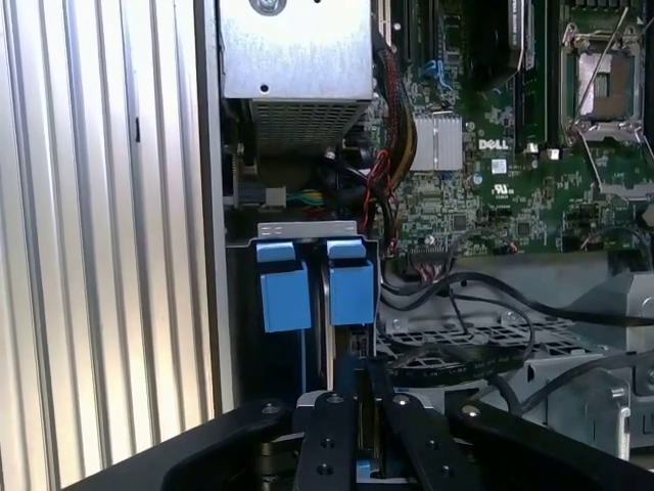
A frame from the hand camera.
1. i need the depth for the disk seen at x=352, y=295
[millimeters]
about 182 millimeters
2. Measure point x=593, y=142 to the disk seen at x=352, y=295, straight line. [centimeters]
about 29.7 centimeters
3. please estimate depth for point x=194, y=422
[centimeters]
about 33.4 centimeters
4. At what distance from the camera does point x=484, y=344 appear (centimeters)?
about 29.0 centimeters
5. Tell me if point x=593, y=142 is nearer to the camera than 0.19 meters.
no
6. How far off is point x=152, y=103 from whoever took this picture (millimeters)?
about 319 millimeters
